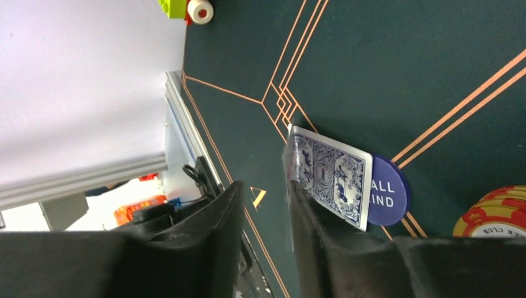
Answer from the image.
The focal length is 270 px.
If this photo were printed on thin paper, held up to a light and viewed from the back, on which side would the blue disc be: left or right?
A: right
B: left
B: left
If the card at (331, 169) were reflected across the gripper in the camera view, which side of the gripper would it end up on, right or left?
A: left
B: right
A: left
